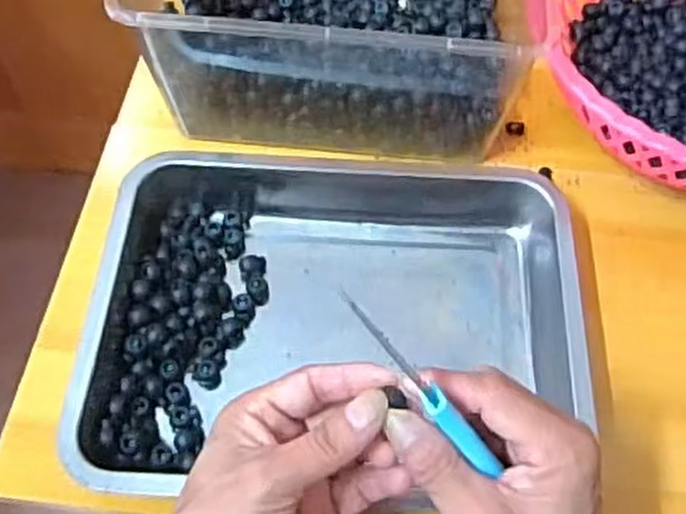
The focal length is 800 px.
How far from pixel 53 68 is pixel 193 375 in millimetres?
650

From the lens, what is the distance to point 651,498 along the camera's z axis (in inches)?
19.68

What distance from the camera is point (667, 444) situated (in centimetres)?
51.3

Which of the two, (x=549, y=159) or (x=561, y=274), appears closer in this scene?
(x=561, y=274)

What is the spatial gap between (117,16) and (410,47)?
225 millimetres

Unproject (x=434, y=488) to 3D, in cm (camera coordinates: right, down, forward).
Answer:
(4.1, 10.2, 35.7)

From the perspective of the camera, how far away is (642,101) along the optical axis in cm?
60.2

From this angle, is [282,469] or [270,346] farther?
[270,346]

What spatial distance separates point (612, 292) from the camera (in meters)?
0.58

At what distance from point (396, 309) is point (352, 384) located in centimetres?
18.9

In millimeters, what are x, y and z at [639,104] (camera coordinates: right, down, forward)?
(224, -115, 599)

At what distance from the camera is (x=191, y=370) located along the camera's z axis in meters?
0.53

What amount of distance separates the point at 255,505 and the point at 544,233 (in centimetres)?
31.4

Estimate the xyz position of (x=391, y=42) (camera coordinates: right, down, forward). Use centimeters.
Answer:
(3.9, -17.1, 63.3)

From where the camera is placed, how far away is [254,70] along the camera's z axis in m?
0.57

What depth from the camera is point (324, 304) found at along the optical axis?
1.862 ft

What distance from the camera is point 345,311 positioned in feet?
1.85

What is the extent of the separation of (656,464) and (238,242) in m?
0.32

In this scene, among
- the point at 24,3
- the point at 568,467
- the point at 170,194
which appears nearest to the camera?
the point at 568,467

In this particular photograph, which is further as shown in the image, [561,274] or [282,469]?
[561,274]

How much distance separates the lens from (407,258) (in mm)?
587

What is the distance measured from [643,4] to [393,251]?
1.042 feet

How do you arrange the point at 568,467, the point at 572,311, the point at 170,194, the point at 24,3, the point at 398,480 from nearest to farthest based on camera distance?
the point at 568,467, the point at 398,480, the point at 572,311, the point at 170,194, the point at 24,3
